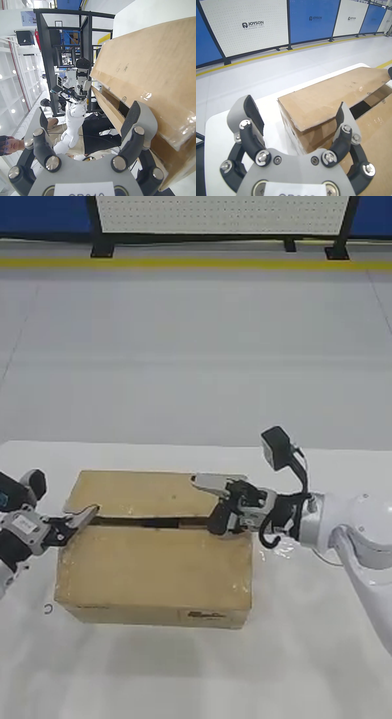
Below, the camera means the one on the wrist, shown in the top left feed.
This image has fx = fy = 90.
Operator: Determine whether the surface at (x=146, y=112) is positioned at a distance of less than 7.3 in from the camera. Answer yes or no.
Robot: Yes
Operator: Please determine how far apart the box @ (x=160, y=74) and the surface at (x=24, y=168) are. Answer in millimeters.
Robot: About 157 mm apart.
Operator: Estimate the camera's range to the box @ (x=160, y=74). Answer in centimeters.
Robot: Somewhere near 10.6 cm.
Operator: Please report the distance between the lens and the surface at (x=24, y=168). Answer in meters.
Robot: It's 0.059 m away.
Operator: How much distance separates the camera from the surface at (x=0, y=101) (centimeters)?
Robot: 288.2 cm.
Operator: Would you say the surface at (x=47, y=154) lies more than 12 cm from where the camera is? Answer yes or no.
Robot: No
